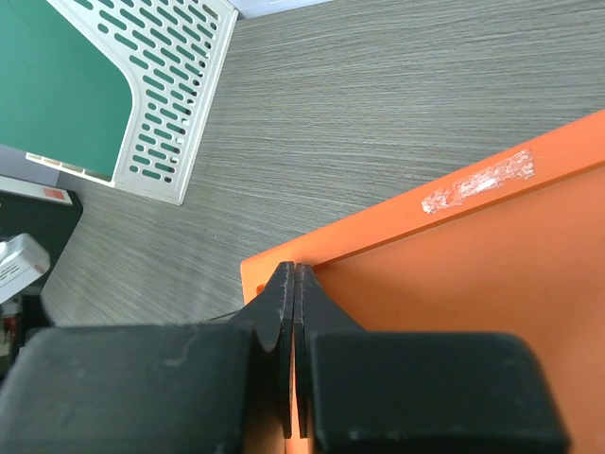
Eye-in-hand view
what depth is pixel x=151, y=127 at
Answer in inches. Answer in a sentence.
The camera sees pixel x=151, y=127 at a depth of 16.1 inches.
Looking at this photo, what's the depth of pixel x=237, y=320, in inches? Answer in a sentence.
The camera is separated from pixel x=237, y=320 by 3.5 inches.
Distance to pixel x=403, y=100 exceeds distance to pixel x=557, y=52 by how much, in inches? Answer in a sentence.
How much farther pixel x=403, y=100 is than pixel x=557, y=52 from the camera: 2.4 inches.
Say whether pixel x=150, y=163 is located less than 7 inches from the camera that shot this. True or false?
false
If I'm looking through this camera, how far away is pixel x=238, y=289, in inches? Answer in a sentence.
Looking through the camera, pixel x=238, y=289 is about 14.2 inches away.
